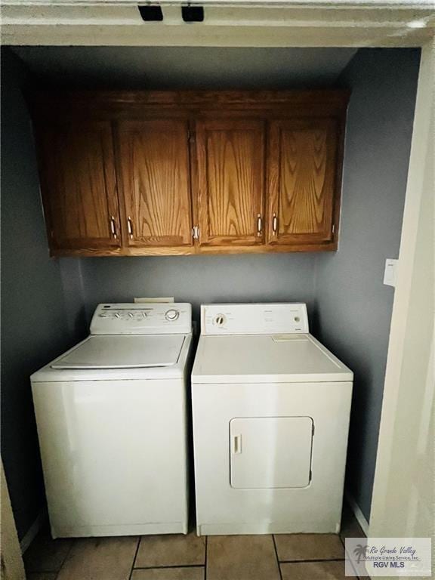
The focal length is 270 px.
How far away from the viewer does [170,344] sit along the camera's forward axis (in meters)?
1.59

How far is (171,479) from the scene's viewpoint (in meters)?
1.34

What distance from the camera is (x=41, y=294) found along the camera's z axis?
156cm

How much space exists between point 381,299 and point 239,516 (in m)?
1.30

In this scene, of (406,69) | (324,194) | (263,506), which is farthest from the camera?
(324,194)

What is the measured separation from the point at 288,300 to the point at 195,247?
84 centimetres

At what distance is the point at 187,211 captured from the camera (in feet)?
5.31

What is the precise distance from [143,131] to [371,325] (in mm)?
1608

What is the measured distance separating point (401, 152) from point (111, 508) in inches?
84.3

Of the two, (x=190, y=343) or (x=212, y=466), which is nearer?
(x=212, y=466)

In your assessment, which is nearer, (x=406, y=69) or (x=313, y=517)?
(x=406, y=69)

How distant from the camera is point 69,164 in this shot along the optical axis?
5.08 ft

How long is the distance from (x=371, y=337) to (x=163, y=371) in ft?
3.40

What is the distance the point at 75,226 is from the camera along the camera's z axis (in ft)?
5.32

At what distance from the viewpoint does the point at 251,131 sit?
5.02ft

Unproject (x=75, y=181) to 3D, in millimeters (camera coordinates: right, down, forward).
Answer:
(-823, -630, 1569)

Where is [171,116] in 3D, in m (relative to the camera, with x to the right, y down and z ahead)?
(-0.26, -0.97, 1.51)

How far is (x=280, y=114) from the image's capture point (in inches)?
59.6

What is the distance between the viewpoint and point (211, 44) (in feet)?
2.51

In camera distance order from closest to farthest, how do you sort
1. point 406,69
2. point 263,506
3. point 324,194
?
point 406,69, point 263,506, point 324,194

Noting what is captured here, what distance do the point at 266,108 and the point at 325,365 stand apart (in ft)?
4.66

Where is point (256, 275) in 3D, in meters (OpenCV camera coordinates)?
(0.29, -0.11, 2.00)

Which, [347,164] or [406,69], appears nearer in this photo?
[406,69]
